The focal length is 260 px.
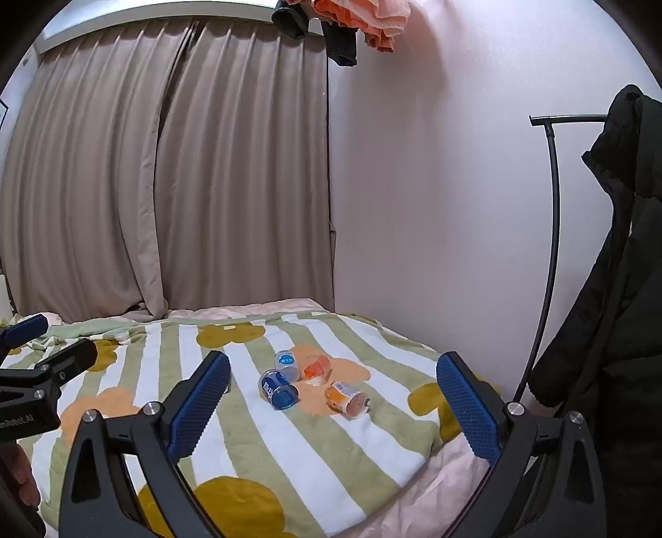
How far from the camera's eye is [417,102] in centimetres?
81.1

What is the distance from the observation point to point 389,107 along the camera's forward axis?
0.942 metres

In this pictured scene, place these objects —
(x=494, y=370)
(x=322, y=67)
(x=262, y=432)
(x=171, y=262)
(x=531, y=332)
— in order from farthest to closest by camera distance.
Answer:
(x=322, y=67) → (x=171, y=262) → (x=494, y=370) → (x=531, y=332) → (x=262, y=432)

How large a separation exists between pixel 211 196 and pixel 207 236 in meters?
0.198

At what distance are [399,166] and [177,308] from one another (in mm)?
1213

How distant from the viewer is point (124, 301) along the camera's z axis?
83.5 cm

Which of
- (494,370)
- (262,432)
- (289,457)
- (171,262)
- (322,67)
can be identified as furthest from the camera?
(322,67)

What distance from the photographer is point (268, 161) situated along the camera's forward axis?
1.211 m

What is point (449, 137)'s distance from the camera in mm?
730

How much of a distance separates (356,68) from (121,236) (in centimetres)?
146.9

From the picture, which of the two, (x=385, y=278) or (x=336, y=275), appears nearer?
(x=385, y=278)

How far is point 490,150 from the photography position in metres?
0.611

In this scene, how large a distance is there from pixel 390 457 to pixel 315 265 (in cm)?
118.5

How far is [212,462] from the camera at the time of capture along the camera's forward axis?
0.959ft

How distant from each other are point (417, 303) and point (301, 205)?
80.5cm

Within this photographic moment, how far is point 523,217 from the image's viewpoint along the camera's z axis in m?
0.561

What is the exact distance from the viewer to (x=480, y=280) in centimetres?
71.5

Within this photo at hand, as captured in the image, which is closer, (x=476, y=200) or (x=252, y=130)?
(x=476, y=200)

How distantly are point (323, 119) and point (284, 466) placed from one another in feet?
5.323

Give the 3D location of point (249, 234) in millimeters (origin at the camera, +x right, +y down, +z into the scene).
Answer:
(-419, -237, 1236)

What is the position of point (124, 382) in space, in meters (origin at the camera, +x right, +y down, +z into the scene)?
(-0.531, 0.258, 0.450)

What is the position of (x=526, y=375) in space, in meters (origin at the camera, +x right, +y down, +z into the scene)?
(0.384, 0.187, 0.370)
